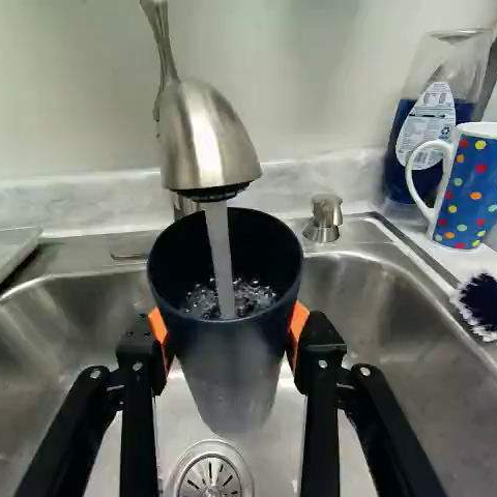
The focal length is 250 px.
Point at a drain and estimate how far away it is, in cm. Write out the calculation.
Pixel: (211, 478)
Endpoints: (173, 467), (247, 467)
Span in the image = 247 - 173 = 74 px
True span: about 10.3 cm
Distance from the camera = focal length * true span / span in the image = 250 * 10.3 / 74 = 34.8 cm
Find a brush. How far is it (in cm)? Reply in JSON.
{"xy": [496, 302], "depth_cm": 20.7}
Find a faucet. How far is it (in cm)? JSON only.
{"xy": [205, 140], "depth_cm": 11.7}
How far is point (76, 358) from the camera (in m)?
0.41
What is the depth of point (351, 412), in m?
0.11
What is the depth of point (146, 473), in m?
0.08
